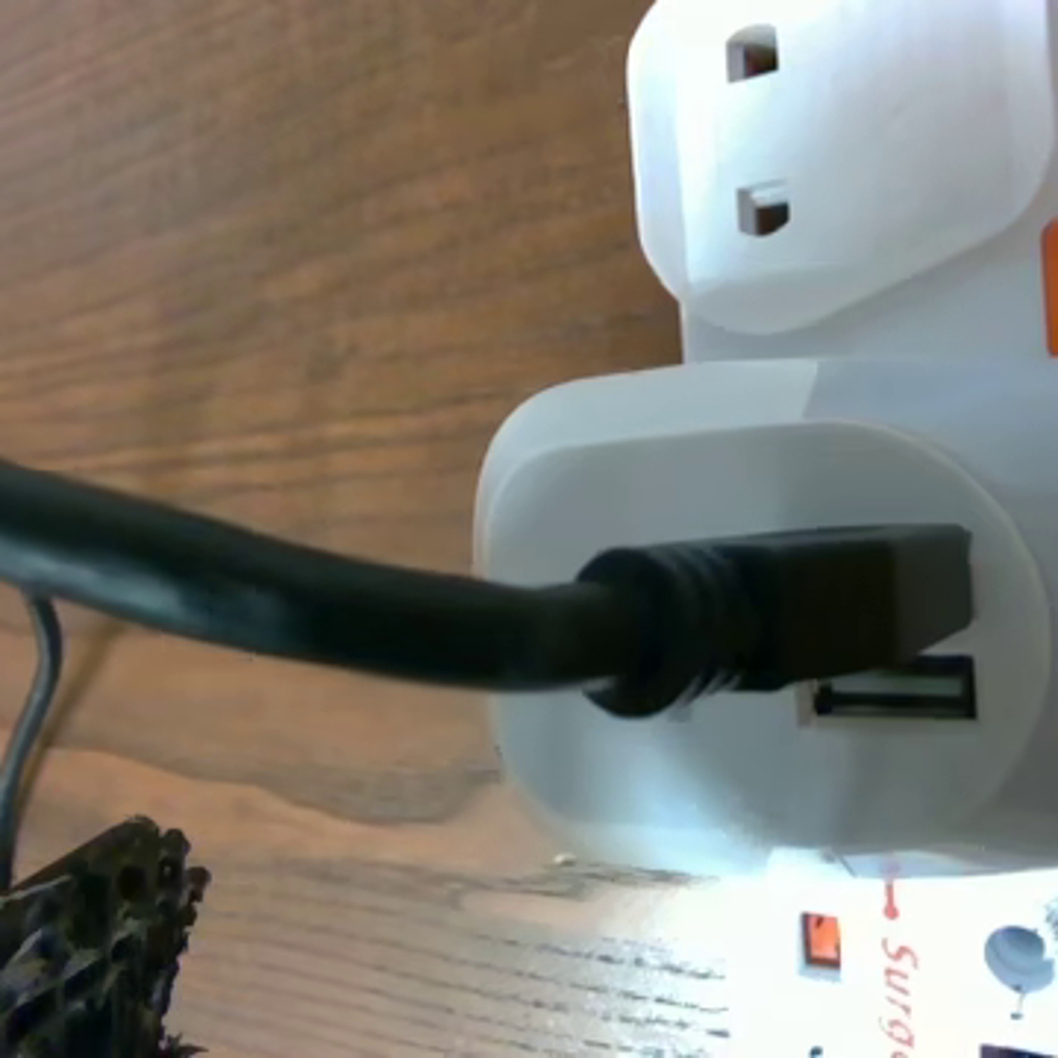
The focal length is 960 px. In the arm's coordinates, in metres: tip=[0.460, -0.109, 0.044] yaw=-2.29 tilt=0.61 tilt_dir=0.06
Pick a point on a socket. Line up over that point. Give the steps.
Socket: pixel (953, 148)
Spot straight below the gripper: (618, 874)
Gap right in the picture ≈ 0.028 m
Gap up in the picture ≈ 0.074 m
Picture right, in the arm's axes = (cos(yaw), sin(yaw)) = (cos(-2.29), sin(-2.29)) = (-0.659, -0.752)
Picture up, in the arm's axes = (-sin(yaw), cos(yaw)) = (0.752, -0.659)
Move = gap right · picture right + gap up · picture up = 0.028 · (-0.659, -0.752) + 0.074 · (0.752, -0.659) = (0.037, -0.070) m
Goal = tip + move = (0.460, -0.109) + (0.037, -0.070) = (0.497, -0.179) m
Distance to move = √(0.037² + (-0.070)²) = 0.079 m
Lined up to begin with (within 0.02 m)? 0.079 ≥ 0.02, so no
